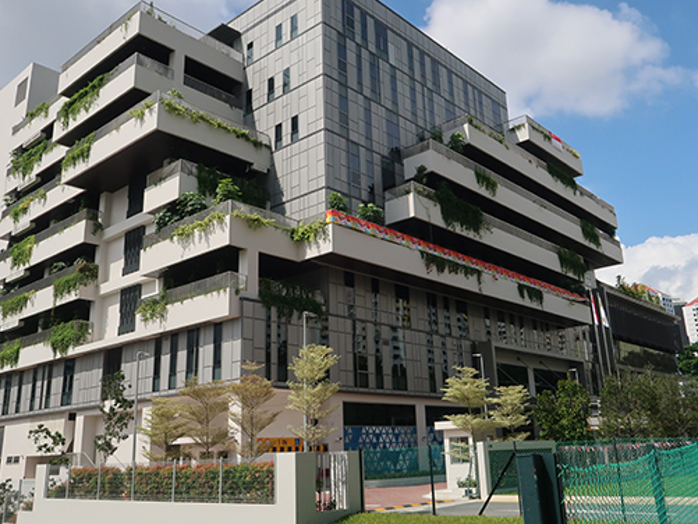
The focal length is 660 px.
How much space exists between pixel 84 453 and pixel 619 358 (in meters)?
55.5

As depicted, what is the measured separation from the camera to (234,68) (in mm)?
49903

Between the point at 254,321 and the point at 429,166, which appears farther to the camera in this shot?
the point at 429,166

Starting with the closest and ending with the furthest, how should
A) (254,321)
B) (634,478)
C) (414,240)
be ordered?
(634,478), (254,321), (414,240)

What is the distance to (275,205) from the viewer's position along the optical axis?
4535 centimetres

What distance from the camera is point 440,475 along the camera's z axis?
38.4 meters

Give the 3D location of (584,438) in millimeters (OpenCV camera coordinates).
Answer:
(12823, 9573, 35880)

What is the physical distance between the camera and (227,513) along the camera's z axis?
18.5m

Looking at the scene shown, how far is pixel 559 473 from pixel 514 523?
40.0 feet

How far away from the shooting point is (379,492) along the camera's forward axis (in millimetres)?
30706

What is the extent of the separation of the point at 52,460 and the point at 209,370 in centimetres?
1819

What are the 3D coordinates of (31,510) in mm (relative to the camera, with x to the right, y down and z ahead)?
(-13174, 10297, 27833)

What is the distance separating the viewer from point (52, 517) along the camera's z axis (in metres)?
26.2

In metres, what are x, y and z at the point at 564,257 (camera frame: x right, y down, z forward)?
(20.05, -0.48, 60.61)

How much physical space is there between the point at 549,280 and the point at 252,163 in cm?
3252

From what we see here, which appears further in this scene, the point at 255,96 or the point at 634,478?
the point at 255,96

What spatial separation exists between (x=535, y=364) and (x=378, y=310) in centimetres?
2036

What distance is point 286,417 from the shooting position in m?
37.4

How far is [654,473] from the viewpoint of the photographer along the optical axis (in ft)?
20.0

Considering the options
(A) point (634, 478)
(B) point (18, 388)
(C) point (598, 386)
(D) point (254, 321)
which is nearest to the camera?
(A) point (634, 478)

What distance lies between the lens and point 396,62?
51.7 m

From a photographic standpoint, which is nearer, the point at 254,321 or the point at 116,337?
the point at 254,321

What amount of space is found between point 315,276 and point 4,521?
20.7 m
